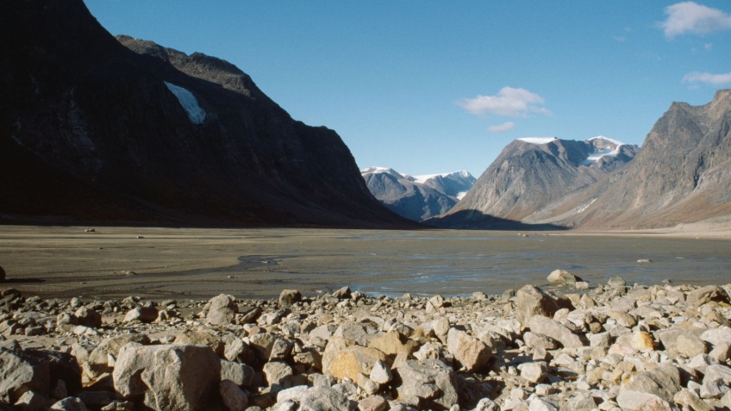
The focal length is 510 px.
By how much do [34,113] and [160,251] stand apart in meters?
64.6

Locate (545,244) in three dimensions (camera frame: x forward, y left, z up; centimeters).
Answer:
(5061, -1799, -387)

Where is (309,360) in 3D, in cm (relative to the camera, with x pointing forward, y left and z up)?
(623, 68, -189)

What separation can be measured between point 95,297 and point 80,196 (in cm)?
6454

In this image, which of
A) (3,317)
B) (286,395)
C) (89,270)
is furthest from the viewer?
(89,270)

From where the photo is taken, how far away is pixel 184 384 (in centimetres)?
495

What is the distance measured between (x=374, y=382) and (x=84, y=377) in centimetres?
314

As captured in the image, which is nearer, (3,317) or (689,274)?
(3,317)

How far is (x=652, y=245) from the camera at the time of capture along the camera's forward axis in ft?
168

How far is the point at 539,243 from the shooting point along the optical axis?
172 ft

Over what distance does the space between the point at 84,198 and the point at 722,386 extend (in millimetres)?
77060

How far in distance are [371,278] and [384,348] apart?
46.5 feet

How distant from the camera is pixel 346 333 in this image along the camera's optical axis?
6794mm

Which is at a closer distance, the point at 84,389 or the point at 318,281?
the point at 84,389

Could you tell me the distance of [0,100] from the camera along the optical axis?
247ft

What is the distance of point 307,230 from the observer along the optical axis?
7742 cm

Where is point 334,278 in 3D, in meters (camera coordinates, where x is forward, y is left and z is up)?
(20.16, 1.23, -2.89)

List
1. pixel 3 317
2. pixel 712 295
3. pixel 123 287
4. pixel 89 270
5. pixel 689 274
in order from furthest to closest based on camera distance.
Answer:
pixel 689 274, pixel 89 270, pixel 123 287, pixel 712 295, pixel 3 317

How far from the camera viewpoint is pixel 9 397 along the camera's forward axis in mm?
4609

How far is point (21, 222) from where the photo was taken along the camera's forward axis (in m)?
54.4

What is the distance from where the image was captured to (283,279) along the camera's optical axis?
19292mm

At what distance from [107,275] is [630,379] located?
17.6 meters

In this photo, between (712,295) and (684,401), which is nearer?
(684,401)
